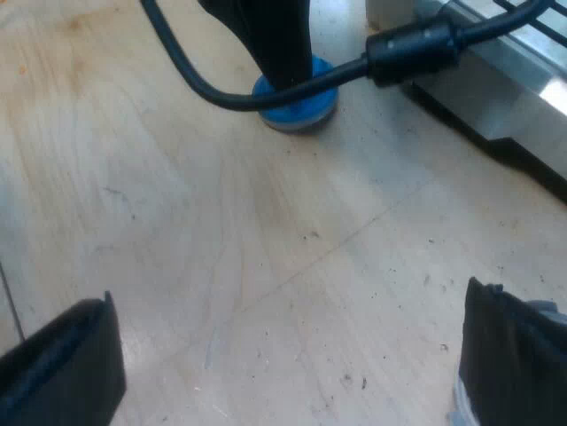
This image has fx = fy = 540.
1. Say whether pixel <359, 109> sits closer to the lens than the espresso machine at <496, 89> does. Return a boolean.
false
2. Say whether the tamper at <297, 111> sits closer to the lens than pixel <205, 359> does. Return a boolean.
false
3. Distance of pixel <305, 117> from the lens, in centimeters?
30.0 centimeters or so.
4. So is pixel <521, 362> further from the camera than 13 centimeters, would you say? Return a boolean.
false
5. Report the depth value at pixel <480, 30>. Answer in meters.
Roughly 0.174 meters.
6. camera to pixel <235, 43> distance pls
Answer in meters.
It's 0.365 meters away.
